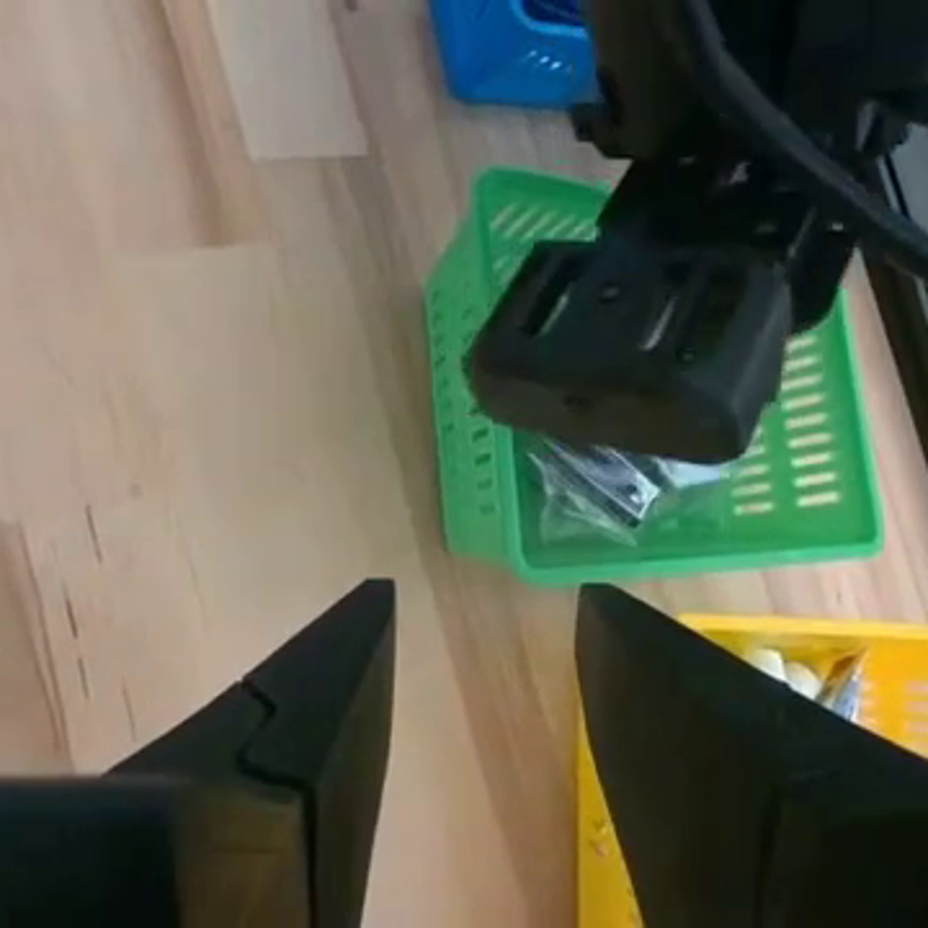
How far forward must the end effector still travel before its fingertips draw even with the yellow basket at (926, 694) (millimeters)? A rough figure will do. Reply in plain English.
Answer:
About 159 mm along the axis.
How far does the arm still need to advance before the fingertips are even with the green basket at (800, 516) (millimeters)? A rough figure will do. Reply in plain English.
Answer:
176 mm along the approach axis.
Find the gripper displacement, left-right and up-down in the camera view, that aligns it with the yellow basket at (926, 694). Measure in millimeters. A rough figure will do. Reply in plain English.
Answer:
About 173 mm to the right and 128 mm down.
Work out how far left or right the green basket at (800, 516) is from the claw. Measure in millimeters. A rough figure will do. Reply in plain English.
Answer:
It's 123 mm to the right.
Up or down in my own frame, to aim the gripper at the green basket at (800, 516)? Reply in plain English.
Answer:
In the tool frame, pointing straight at the green basket at (800, 516) requires the gripper to move down.
